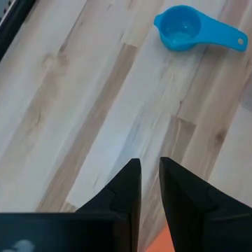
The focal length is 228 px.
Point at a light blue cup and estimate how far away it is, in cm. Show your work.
Pixel: (185, 31)
Edge pixels: (157, 28), (236, 28)
Size in the image = 236 − 157 = 79 px
Actual size ≈ 11.7 cm
Distance = focal length × actual size / size in the image = 228 × 11.7 / 79 = 33.8 cm
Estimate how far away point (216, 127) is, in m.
0.333
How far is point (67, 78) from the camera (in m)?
0.382
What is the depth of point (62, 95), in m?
0.376
